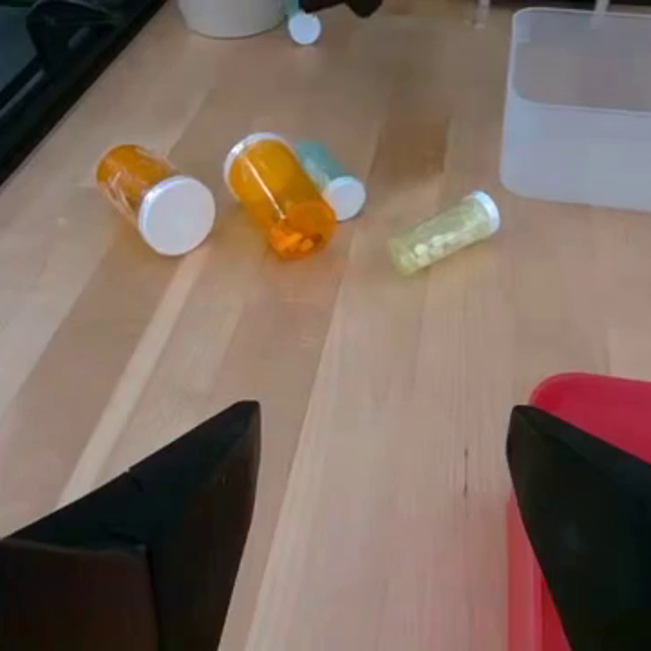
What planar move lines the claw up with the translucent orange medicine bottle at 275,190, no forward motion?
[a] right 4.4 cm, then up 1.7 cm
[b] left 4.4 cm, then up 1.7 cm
[b]
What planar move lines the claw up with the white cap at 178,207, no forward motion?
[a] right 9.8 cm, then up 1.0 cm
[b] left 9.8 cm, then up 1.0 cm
[b]
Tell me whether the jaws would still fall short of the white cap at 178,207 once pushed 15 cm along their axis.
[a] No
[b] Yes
[b]
